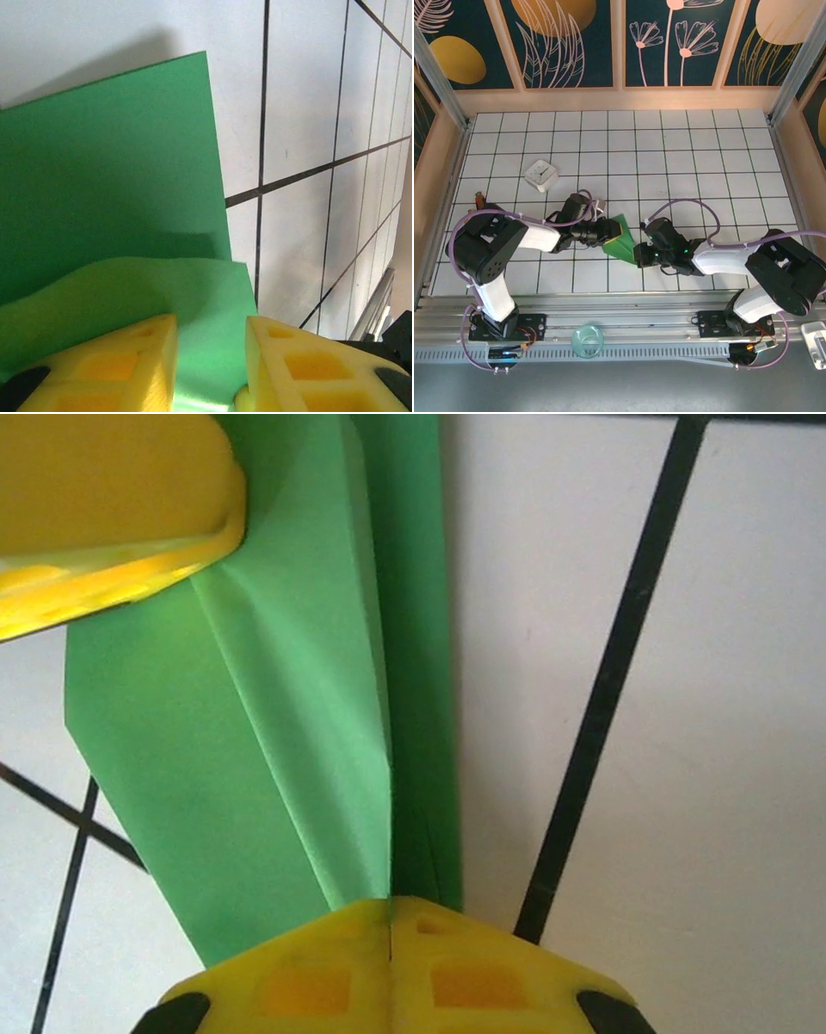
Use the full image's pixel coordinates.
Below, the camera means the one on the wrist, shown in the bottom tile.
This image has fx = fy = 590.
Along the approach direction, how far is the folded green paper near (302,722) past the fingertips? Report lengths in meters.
0.022
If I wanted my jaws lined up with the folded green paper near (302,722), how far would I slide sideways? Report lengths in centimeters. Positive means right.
-1.5
